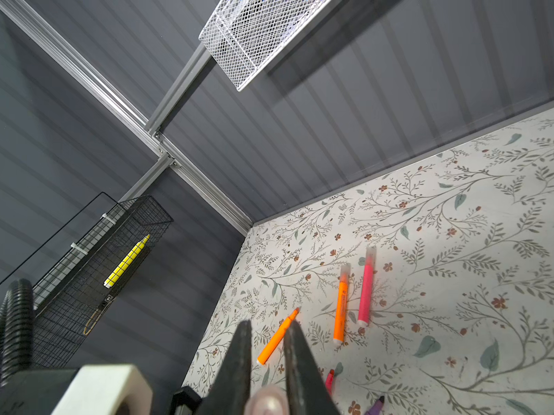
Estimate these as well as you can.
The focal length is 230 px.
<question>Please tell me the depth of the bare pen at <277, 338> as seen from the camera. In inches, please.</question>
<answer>17.9 in</answer>
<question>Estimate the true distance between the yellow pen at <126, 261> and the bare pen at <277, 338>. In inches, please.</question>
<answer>13.3 in</answer>
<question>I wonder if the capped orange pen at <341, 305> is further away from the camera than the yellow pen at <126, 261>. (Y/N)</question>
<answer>N</answer>
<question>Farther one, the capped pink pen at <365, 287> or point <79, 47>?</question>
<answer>point <79, 47></answer>
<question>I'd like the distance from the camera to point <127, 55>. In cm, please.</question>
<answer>59.3 cm</answer>
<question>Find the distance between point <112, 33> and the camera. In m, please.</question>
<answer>0.562 m</answer>
